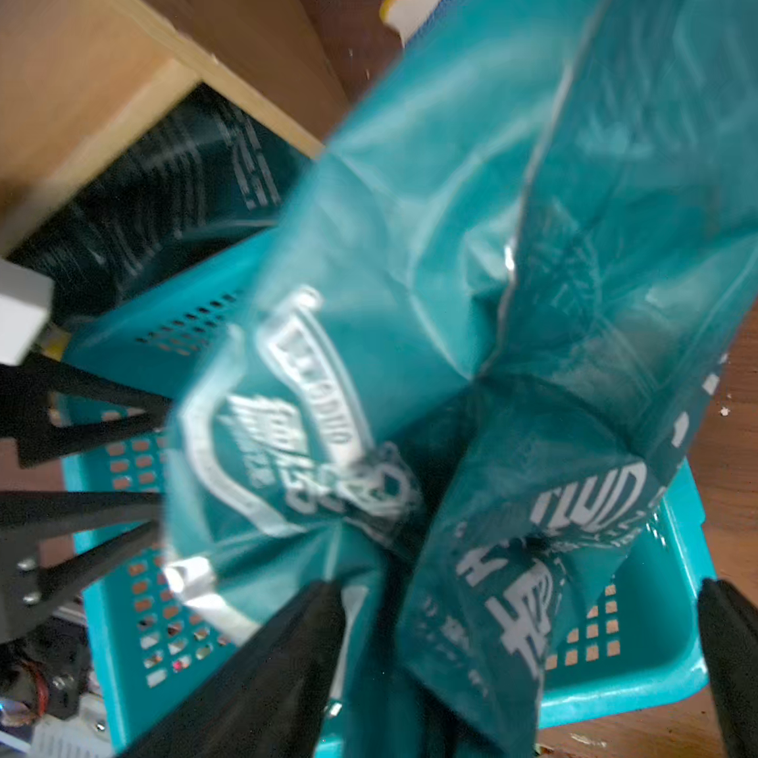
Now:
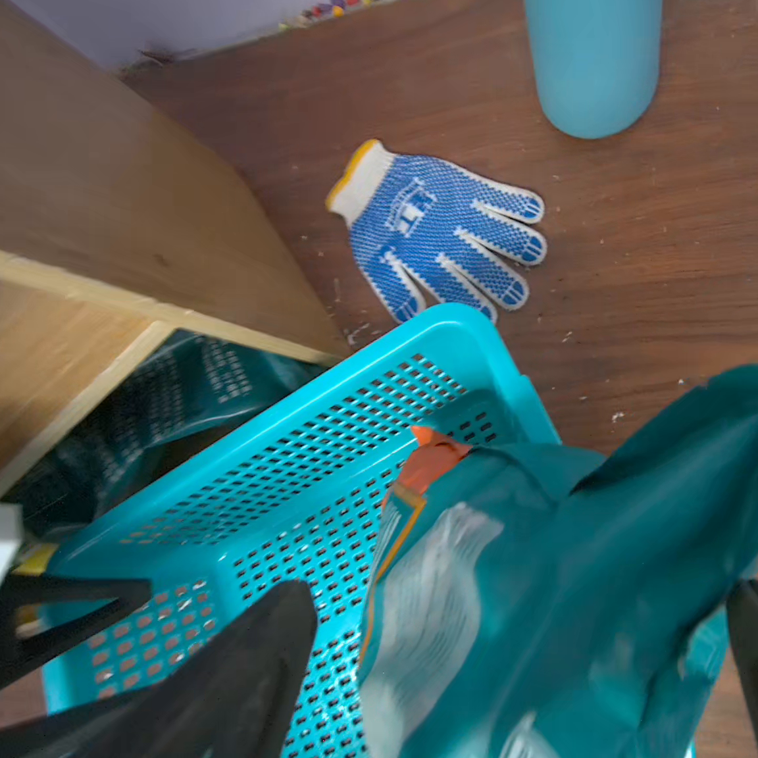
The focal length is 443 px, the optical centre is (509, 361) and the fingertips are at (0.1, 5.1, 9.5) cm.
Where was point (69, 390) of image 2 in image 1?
[77, 136]
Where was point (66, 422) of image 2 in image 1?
[72, 176]
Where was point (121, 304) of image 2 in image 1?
[137, 21]
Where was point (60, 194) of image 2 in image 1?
out of view
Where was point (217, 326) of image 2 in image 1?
[244, 93]
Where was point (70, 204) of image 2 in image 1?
out of view
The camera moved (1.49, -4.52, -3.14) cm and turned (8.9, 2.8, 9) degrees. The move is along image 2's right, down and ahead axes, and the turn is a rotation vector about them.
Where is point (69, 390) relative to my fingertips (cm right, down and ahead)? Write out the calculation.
Match in image 1: (77, 136)
Lens distortion: small, but non-square pixels can throw off triangulation
Estimated depth ~ 22.4 cm
Right of the camera ~ -22.4 cm
Down from the camera ~ 1.4 cm
From the fingertips = (right, down, depth) - fingertips = (-22.4, 1.4, 22.4) - (0.1, 5.1, 9.5) = (-22.5, -3.7, 12.9) cm
Between the fingers? no
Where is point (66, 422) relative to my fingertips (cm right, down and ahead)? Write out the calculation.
Match in image 1: (72, 176)
Lens distortion: small, but non-square pixels can throw off triangulation
Estimated depth ~ 22.9 cm
Right of the camera ~ -23.0 cm
Down from the camera ~ 2.9 cm
From the fingertips = (right, down, depth) - fingertips = (-23.0, 2.9, 22.9) - (0.1, 5.1, 9.5) = (-23.1, -2.2, 13.4) cm
Between the fingers? no
